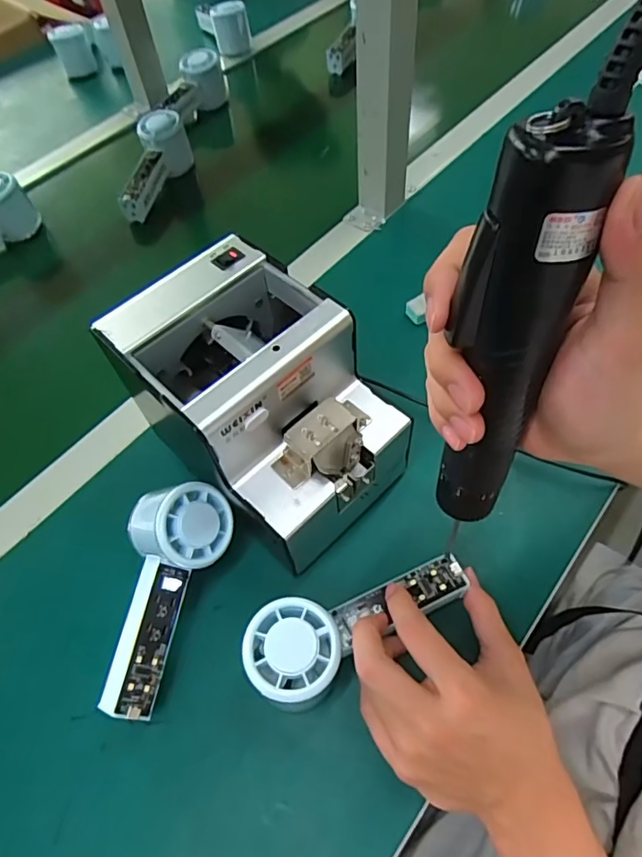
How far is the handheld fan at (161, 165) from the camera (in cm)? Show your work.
Endpoints: (166, 108), (139, 223)
True span ≈ 15.2 cm
Apparent span = sqrt((166 - 139)^2 + (223 - 108)^2) = 118 px
Focal length ≈ 520 px
Depth = focal length * true span / apparent span = 520 * 15.2 / 118 = 67.0 cm
